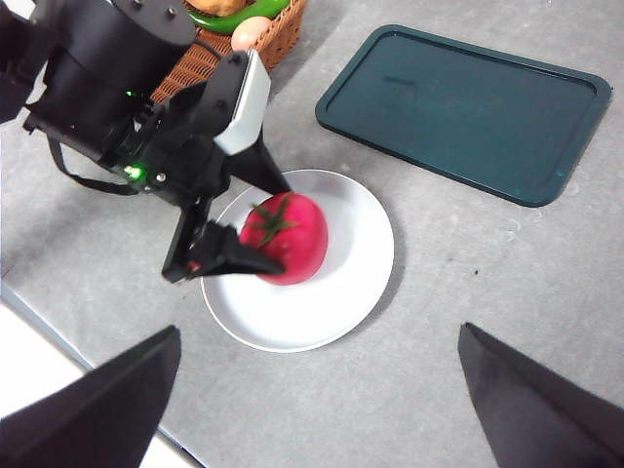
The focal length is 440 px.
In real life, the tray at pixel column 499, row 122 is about 10.4 in long.
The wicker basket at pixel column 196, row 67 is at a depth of 22.6 in.
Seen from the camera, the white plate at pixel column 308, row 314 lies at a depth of 15.4 in.
